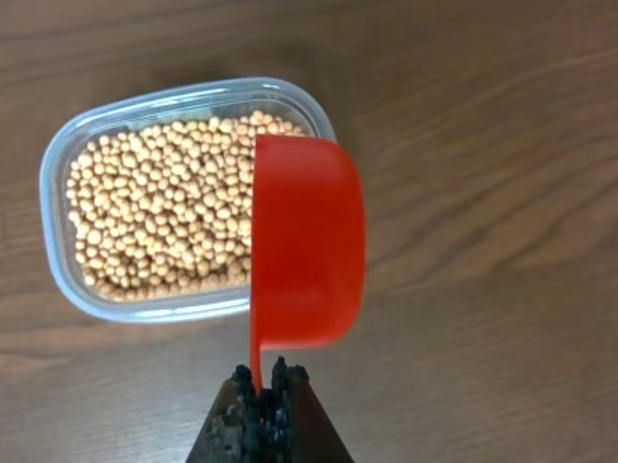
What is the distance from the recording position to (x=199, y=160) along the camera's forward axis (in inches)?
10.67

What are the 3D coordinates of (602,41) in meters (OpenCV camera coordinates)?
(0.191, -0.125, 0.344)

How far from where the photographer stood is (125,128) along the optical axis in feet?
0.859

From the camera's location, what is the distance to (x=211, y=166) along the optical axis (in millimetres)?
270

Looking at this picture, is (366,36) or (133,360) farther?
(366,36)

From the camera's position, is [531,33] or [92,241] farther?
[531,33]

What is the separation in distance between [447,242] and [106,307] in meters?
0.213

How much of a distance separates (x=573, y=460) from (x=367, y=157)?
9.01 inches

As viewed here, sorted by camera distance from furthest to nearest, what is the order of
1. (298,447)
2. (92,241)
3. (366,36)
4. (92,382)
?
1. (366,36)
2. (92,382)
3. (92,241)
4. (298,447)

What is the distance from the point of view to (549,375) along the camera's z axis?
323 millimetres

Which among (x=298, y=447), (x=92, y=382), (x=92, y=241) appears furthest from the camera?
(x=92, y=382)

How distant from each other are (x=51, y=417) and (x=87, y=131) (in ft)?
0.636

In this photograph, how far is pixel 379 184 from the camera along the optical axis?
32.8cm

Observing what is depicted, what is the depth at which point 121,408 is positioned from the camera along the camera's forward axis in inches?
12.15

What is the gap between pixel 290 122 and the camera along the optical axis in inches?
10.68

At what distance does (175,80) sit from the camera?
1.074 feet

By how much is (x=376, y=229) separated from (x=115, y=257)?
165 mm

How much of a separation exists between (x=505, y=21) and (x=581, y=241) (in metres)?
0.152

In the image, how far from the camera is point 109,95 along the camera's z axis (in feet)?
1.064

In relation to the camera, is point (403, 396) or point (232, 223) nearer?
point (232, 223)

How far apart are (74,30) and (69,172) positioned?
13.4 cm

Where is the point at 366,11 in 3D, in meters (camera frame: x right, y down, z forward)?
(0.038, -0.149, 0.338)

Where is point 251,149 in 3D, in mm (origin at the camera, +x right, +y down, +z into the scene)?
(-33, -47, 277)
